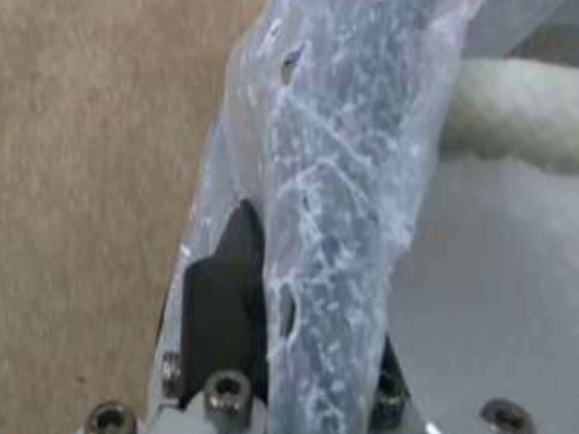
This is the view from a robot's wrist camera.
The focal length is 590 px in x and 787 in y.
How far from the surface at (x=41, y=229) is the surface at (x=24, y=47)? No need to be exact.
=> 14 centimetres
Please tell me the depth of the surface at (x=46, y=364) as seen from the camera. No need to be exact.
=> 40 centimetres
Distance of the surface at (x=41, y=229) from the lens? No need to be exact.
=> 44 centimetres
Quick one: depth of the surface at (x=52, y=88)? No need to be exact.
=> 48 centimetres
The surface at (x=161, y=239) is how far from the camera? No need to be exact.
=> 45 centimetres
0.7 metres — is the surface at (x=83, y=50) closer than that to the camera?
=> Yes
